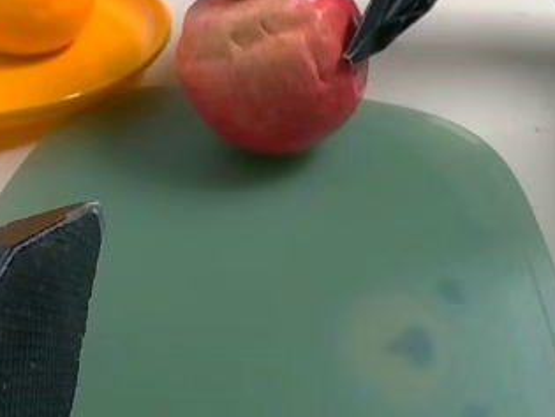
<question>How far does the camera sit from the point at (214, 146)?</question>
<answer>30.8 centimetres</answer>
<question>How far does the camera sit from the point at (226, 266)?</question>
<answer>25.2 centimetres</answer>
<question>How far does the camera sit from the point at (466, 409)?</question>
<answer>21.3 centimetres</answer>
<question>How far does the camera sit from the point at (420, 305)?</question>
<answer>24.4 centimetres</answer>
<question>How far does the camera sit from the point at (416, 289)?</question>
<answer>24.9 centimetres</answer>
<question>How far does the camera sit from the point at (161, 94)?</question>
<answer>33.9 centimetres</answer>
